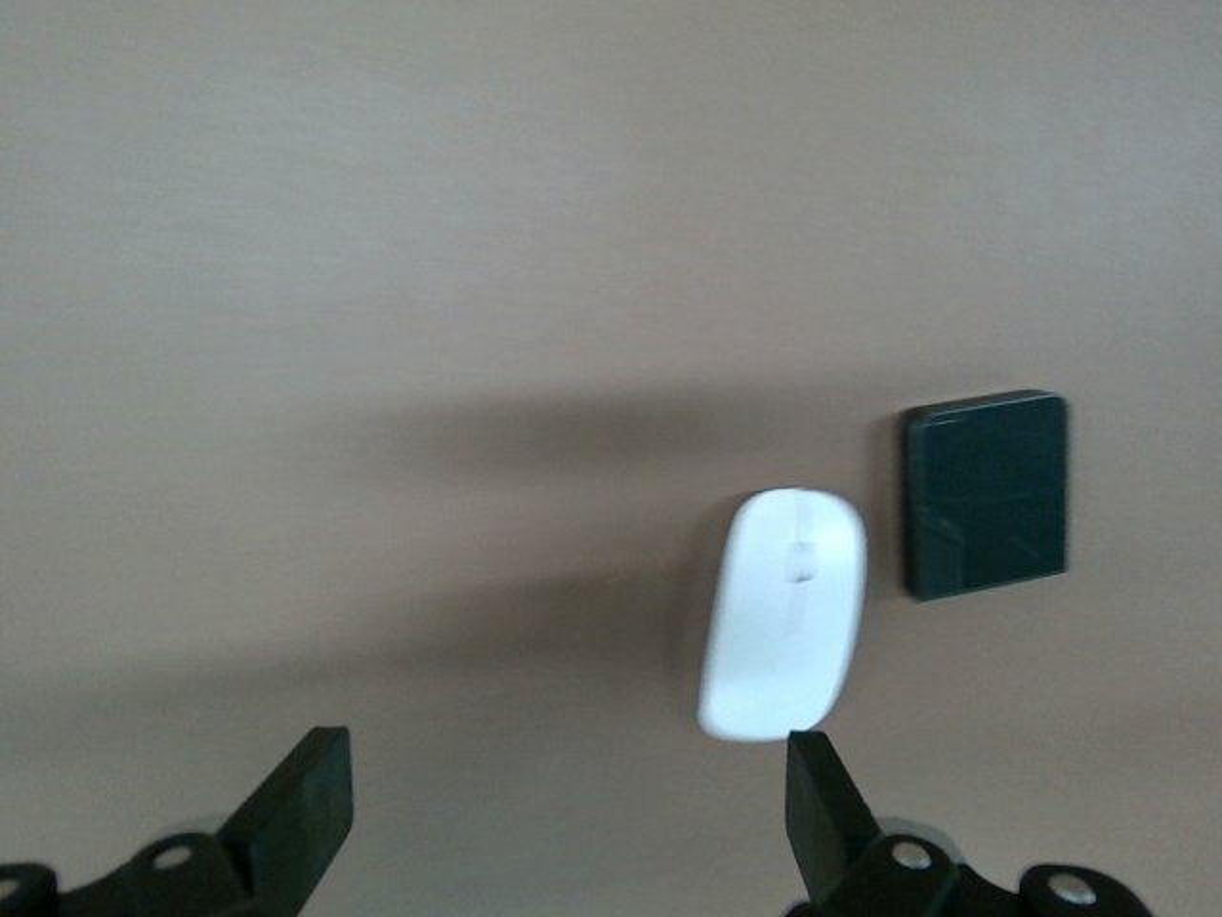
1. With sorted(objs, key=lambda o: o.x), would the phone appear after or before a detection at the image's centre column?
After
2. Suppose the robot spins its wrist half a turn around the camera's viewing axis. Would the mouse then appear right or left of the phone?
Right
